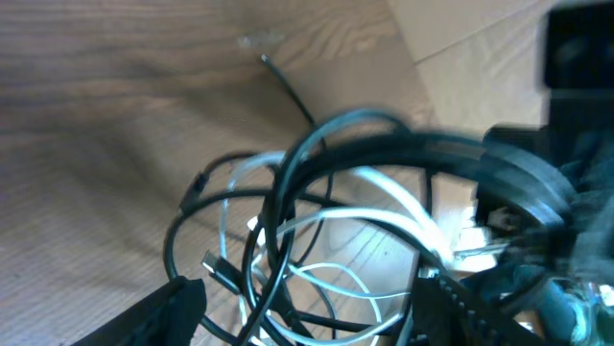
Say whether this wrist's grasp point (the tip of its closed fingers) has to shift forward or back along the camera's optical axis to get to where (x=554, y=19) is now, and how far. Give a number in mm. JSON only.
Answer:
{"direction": "forward", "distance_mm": 43}

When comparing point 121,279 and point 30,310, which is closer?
point 30,310

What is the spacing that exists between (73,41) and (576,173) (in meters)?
0.314

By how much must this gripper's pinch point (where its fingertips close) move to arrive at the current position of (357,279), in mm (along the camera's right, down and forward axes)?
(61, 98, 298)

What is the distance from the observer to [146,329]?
6.7 centimetres

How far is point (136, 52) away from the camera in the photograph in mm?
261

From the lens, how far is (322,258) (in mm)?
362

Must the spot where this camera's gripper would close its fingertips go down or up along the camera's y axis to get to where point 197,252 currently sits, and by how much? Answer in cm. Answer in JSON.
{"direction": "down", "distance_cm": 3.0}

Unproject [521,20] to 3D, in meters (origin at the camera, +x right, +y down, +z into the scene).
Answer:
(0.427, -0.311, 0.621)

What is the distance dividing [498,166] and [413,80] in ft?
2.318

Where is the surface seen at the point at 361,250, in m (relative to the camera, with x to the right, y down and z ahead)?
(0.069, 0.101, 0.419)

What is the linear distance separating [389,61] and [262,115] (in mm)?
419

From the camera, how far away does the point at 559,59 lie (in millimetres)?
143

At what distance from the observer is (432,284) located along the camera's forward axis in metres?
0.090

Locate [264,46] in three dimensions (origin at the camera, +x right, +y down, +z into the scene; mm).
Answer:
(-56, -157, 381)

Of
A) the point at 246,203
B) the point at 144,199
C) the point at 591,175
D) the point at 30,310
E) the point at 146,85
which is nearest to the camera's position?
the point at 591,175

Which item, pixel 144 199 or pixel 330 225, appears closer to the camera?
pixel 144 199

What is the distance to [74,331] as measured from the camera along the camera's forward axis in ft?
0.616

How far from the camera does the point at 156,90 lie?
0.266 m

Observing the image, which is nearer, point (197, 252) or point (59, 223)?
point (59, 223)

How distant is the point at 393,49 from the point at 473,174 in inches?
26.56

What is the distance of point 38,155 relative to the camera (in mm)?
197

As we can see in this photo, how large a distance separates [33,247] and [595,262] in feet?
0.901

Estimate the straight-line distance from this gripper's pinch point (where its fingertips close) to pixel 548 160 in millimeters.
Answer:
114

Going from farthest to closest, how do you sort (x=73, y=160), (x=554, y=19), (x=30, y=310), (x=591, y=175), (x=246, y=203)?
(x=246, y=203) > (x=73, y=160) > (x=30, y=310) > (x=554, y=19) > (x=591, y=175)

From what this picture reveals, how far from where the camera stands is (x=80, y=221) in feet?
0.668

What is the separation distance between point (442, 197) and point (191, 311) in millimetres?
657
